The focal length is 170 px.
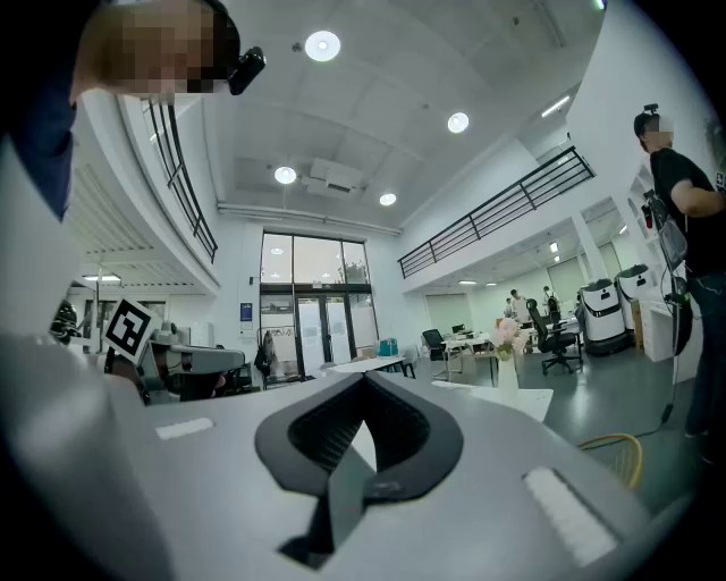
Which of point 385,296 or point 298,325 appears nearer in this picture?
point 298,325

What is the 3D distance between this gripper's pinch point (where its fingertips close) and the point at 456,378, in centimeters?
350.1

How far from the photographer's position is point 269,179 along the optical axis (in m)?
4.188

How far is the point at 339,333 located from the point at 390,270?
2883mm

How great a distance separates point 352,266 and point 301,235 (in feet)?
6.447

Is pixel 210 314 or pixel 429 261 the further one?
pixel 429 261

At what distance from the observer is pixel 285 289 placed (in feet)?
14.628

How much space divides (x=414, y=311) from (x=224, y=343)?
19.234ft

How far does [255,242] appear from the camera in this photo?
422.2 cm

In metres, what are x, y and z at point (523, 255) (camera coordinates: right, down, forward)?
(4.116, -0.821, 3.483)

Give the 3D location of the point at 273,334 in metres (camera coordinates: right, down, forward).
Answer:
(-2.346, 1.199, 3.976)

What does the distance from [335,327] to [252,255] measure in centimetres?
306.0

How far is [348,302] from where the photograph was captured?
17.362ft

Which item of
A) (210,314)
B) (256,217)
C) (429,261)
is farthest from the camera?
(429,261)

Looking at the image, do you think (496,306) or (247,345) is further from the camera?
(496,306)

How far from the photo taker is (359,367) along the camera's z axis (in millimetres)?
2022

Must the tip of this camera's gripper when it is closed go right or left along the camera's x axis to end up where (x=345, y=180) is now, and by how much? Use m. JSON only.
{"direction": "left", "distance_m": 0.504}

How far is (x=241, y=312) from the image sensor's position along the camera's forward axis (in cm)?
356.8

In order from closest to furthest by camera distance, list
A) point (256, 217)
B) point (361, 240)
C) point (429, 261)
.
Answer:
1. point (256, 217)
2. point (429, 261)
3. point (361, 240)

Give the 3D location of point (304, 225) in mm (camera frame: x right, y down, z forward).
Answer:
(-1903, -1931, 4969)

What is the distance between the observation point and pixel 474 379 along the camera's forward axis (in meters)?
2.412

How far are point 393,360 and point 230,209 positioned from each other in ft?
17.644

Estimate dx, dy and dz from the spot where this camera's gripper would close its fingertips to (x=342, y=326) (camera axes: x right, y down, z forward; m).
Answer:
(-0.700, 1.105, 4.860)

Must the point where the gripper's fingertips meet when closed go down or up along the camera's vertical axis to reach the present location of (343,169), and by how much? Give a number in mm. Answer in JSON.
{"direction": "up", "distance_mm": 3059}

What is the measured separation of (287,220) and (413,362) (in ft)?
16.473

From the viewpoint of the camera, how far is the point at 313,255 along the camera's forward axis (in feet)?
17.018

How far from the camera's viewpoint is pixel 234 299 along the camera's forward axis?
11.702 feet
